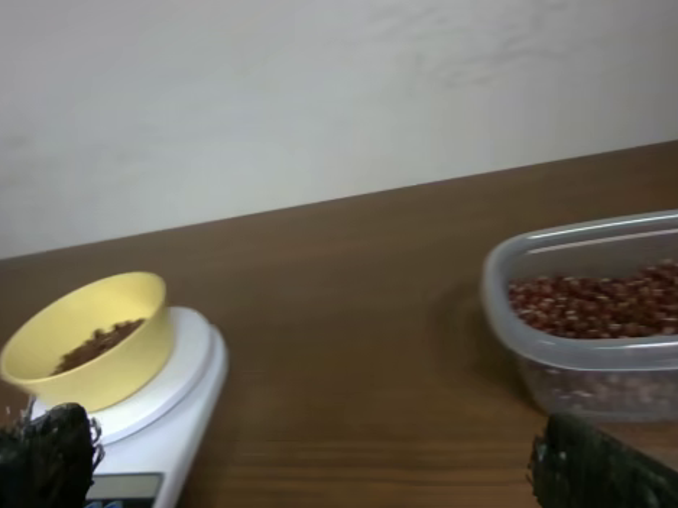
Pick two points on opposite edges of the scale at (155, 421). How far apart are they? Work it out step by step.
Physical span ≈ 6.5 cm
Edge pixels: (112, 405), (200, 440)
Span in the image = √((200 − 112)² + (440 − 405)²) = 95 px
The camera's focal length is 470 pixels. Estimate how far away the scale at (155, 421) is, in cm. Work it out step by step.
Distance = focal length × physical span / span in the image = 470 × 6.5 / 95 = 32.2 cm
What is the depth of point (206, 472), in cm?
30.2
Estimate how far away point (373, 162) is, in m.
0.602
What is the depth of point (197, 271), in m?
0.556
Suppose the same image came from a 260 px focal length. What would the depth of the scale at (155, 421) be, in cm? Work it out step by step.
Distance = focal length × physical span / span in the image = 260 × 6.5 / 95 = 17.8 cm
